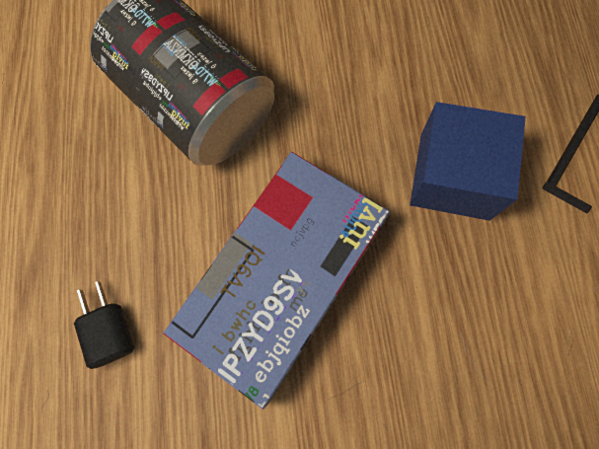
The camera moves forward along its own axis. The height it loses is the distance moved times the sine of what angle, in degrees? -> 77 deg.
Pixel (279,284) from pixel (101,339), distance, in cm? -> 11.7 cm.
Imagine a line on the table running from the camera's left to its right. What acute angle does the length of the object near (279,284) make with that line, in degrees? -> 56 deg.
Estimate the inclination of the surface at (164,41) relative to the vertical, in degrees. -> 90 deg.
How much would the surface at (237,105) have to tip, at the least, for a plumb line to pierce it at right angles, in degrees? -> 89 deg.
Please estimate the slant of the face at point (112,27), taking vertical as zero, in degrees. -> 65 deg.
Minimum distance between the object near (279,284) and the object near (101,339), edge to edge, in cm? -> 2.6 cm.
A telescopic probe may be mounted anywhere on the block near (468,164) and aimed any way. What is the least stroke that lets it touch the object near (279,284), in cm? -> 2.1 cm.
